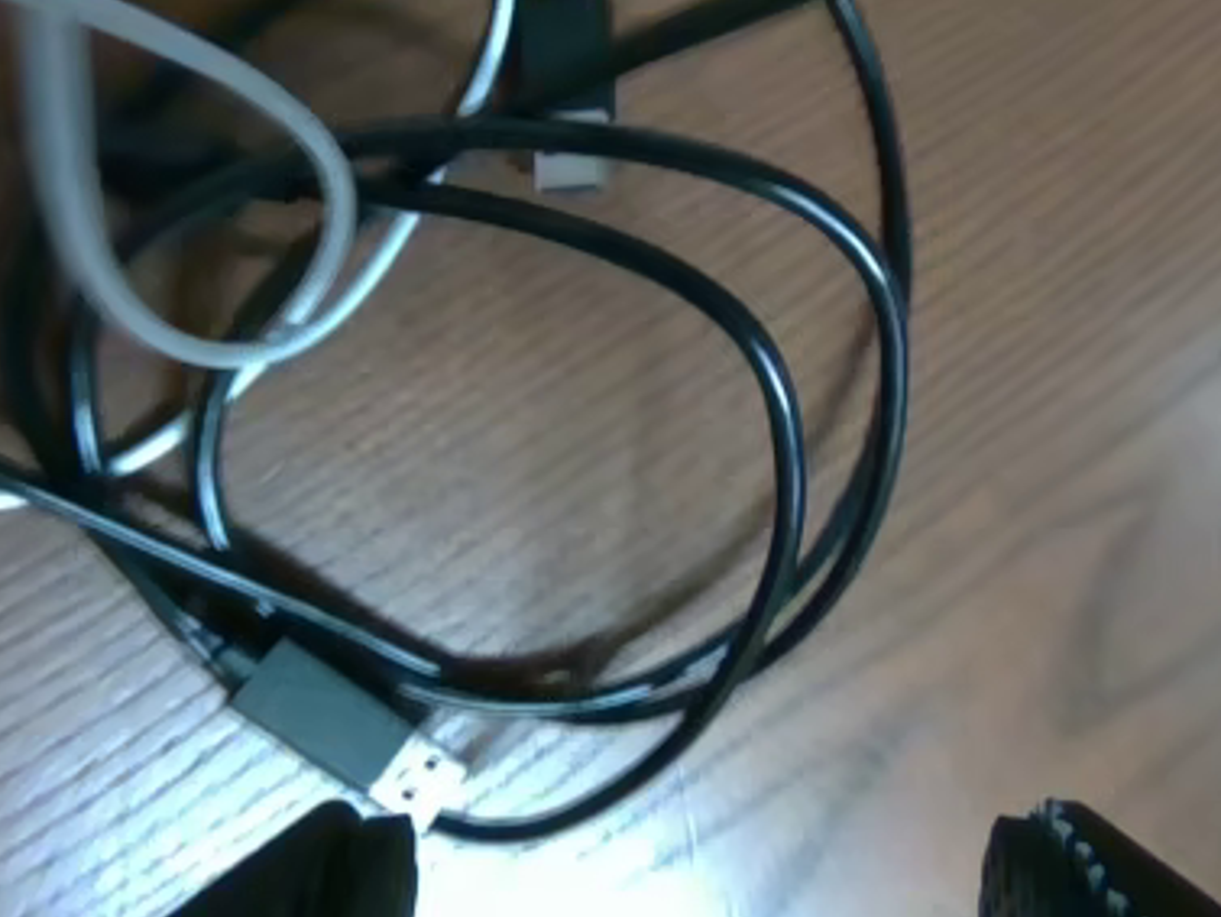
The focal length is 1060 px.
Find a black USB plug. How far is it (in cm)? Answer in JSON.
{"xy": [306, 704], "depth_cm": 16.8}
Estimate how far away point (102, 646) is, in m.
0.16
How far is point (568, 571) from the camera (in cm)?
19.7
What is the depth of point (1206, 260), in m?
0.26
